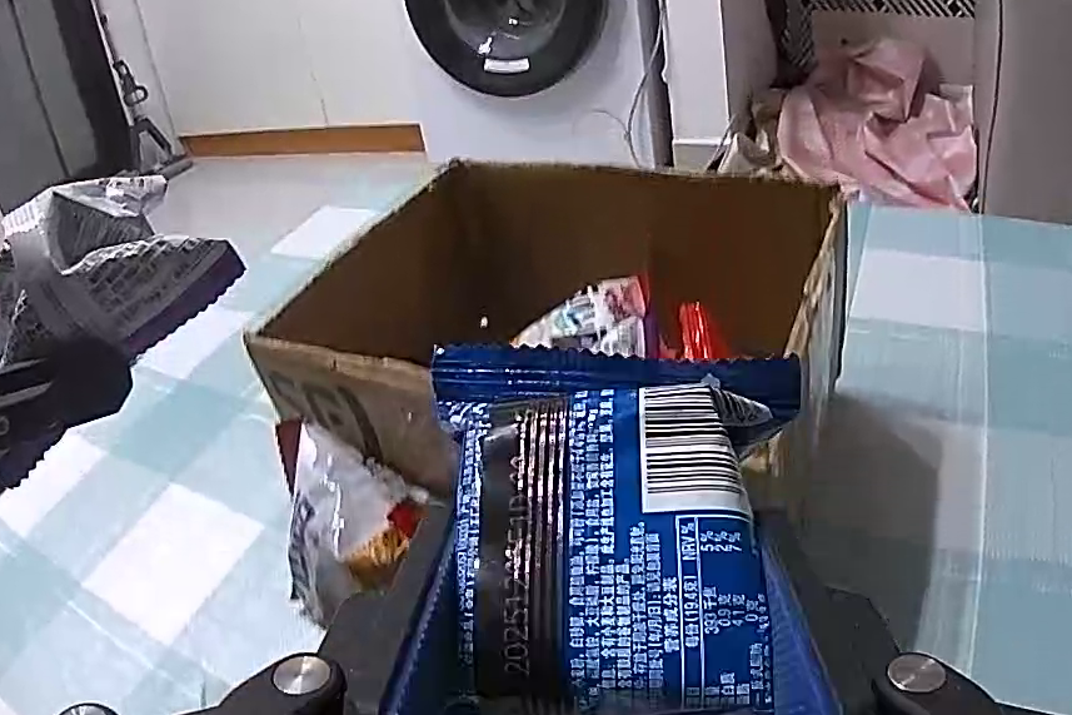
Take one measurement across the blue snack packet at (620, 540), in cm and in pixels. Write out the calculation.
Real size ≈ 4.2 cm
Opposite edges: (451, 534), (756, 545)
Size in the image = √((756 − 451)² + (545 − 534)²) = 305 px
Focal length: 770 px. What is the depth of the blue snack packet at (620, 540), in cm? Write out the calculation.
Depth = focal length × real size ÷ size in the image = 770 × 4.2 ÷ 305 = 10.6 cm
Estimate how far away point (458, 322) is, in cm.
41.1
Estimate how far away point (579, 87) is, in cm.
185.8
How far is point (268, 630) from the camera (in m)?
0.30
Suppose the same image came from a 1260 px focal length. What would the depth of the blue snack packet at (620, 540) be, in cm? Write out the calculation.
Depth = focal length × real size ÷ size in the image = 1260 × 4.2 ÷ 305 = 17.4 cm
